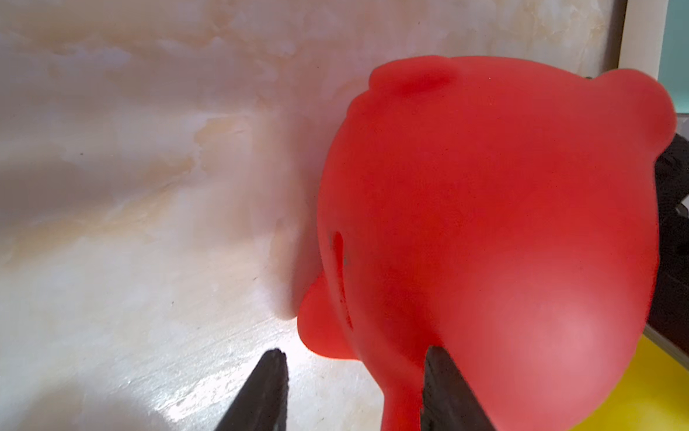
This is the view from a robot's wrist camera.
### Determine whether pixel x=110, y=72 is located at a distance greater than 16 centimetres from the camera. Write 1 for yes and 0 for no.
0

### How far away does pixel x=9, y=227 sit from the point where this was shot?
10.1 centimetres

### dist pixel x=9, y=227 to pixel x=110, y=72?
4.4 centimetres

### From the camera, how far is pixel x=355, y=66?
15.7 centimetres

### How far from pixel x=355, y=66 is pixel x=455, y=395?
11.8 centimetres

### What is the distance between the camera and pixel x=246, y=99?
13.1 centimetres

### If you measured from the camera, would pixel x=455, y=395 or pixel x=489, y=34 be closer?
pixel x=455, y=395

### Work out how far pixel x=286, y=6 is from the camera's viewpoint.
13.1 centimetres

